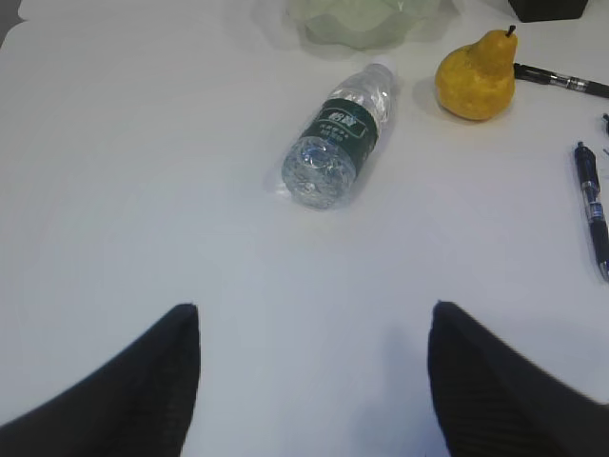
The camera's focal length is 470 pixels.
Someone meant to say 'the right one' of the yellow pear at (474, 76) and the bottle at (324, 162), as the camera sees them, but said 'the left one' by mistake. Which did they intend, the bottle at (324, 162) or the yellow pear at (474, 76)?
The yellow pear.
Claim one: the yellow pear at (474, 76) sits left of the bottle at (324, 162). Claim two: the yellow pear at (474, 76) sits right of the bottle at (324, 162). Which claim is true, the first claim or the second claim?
The second claim.
